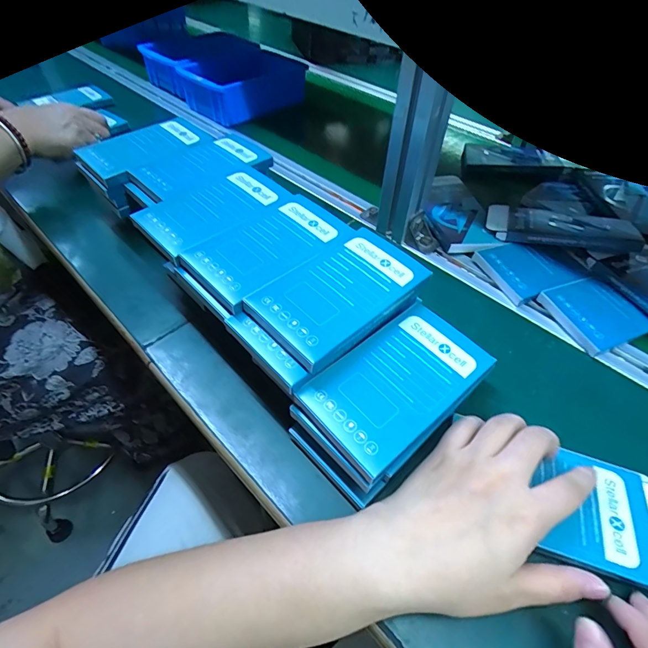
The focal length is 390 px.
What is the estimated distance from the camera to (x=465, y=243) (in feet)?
1.470

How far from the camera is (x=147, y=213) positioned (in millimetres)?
359

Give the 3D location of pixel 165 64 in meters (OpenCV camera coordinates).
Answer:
(-0.278, -0.455, 0.683)

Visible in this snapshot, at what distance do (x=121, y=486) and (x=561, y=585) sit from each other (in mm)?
983

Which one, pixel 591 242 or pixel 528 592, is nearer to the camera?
pixel 528 592

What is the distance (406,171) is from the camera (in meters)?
0.405

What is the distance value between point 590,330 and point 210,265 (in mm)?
352

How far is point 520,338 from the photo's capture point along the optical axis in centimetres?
38.0

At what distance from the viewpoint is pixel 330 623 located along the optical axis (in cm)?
20.8

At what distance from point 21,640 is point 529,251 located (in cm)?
52.8

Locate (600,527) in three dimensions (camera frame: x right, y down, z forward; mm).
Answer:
(181, 133, 255)

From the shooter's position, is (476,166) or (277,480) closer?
(277,480)

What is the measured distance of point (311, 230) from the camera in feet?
1.135

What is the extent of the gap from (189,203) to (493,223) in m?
0.346

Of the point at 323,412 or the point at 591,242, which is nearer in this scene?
the point at 323,412

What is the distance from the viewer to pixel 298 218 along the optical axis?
357 mm

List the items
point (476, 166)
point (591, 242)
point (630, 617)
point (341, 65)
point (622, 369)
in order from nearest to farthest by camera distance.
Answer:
point (630, 617) < point (622, 369) < point (591, 242) < point (476, 166) < point (341, 65)

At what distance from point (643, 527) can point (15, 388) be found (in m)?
0.688

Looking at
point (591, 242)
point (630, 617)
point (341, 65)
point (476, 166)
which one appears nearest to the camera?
point (630, 617)

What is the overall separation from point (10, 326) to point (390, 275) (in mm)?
537

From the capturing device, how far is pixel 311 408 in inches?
10.71

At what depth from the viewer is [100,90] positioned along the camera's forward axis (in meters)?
0.726

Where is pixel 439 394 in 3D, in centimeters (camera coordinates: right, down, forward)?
(8.2, 5.0, 27.4)
